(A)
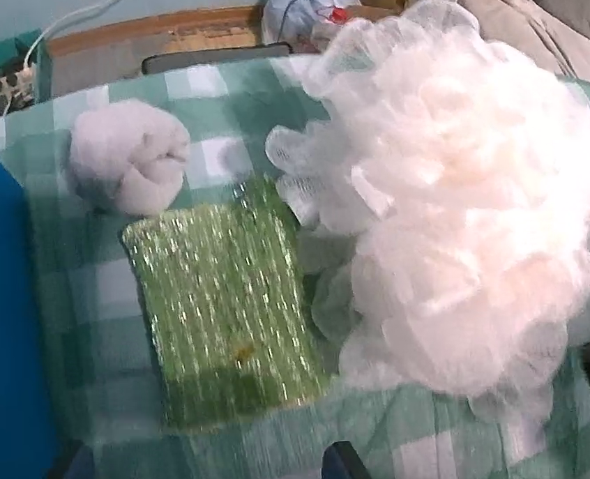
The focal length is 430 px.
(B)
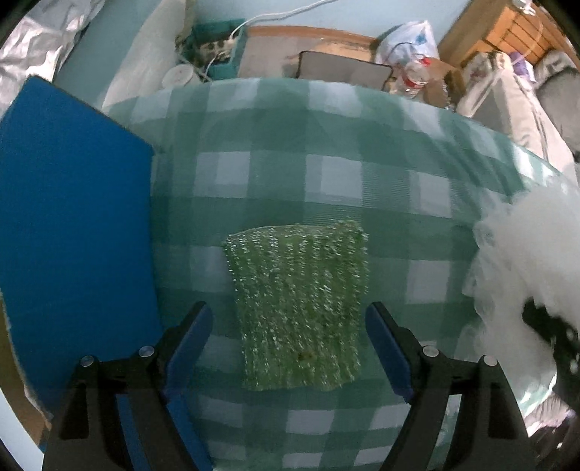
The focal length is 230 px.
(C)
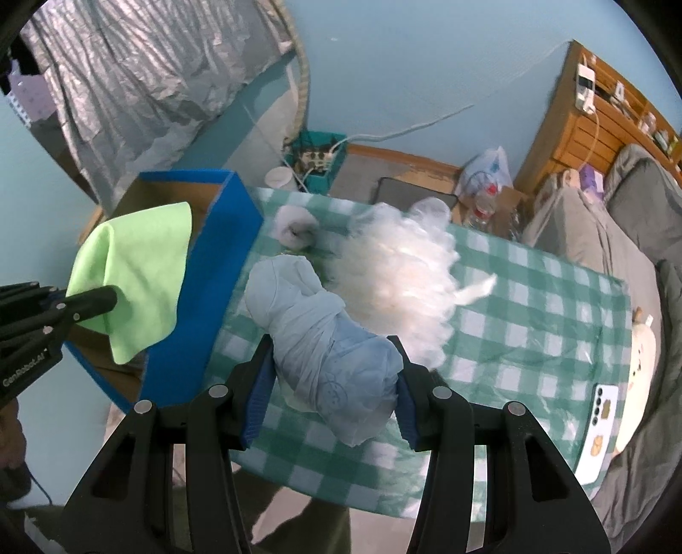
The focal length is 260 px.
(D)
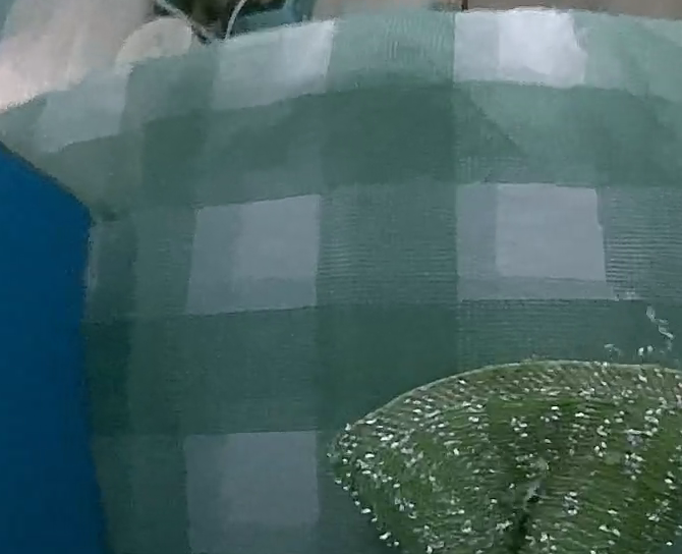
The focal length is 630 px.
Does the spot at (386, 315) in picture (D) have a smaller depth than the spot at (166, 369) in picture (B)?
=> no
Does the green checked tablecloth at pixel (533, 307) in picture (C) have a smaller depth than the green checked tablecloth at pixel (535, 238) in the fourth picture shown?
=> no
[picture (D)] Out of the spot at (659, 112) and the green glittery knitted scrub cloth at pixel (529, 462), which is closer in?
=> the green glittery knitted scrub cloth at pixel (529, 462)
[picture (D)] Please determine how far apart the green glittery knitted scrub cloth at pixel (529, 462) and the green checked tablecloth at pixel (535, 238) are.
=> 0.06m
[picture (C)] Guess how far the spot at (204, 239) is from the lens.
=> 0.26m
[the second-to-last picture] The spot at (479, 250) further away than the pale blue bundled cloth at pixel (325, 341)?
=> yes
